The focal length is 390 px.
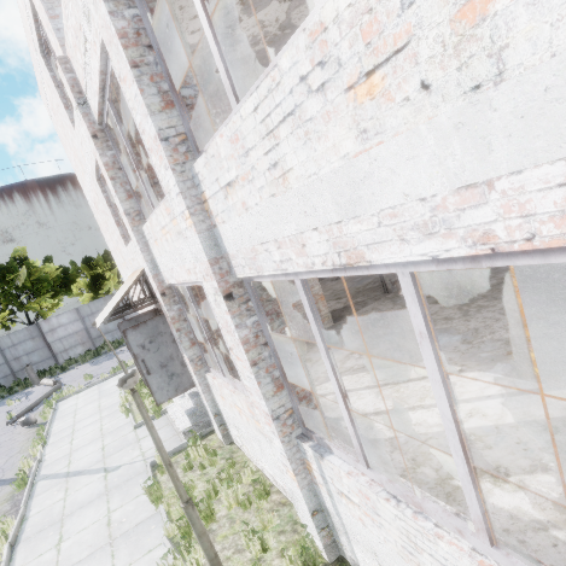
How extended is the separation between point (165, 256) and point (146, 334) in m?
3.25

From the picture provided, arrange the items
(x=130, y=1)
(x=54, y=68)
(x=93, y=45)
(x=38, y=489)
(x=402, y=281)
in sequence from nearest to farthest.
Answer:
(x=402, y=281), (x=130, y=1), (x=93, y=45), (x=38, y=489), (x=54, y=68)

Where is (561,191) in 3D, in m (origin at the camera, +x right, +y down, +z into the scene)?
(0.94, -0.31, 1.34)

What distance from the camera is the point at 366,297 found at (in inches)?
506

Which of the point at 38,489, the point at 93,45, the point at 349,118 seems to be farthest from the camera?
the point at 38,489

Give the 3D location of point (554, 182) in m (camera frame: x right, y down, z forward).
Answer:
(0.92, -0.34, 1.35)

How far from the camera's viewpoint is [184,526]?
20.9 ft

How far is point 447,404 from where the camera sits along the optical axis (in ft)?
7.86

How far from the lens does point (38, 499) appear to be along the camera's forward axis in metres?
9.74

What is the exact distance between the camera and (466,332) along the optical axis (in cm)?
773

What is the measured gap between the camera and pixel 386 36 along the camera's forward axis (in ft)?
5.55

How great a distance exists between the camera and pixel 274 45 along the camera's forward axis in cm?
827

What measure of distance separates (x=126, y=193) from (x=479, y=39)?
802cm

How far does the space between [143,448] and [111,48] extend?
9.66 m

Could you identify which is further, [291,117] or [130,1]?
[130,1]

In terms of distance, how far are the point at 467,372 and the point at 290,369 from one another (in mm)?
3272

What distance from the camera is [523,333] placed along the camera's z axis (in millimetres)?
6897

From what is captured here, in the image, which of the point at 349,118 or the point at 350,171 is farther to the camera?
the point at 350,171

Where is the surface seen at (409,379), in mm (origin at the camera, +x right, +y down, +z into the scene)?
(2209, 1702, 6705)

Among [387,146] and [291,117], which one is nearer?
[387,146]

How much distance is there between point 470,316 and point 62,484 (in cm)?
1120

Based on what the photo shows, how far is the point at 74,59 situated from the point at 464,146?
8263 mm

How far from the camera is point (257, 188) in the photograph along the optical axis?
10.4ft
